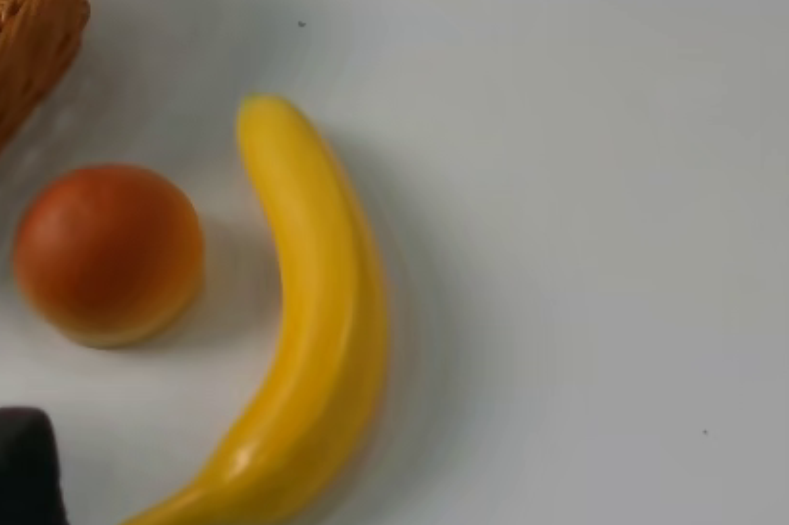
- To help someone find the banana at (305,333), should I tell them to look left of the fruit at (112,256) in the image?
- no
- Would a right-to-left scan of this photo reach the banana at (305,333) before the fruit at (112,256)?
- yes
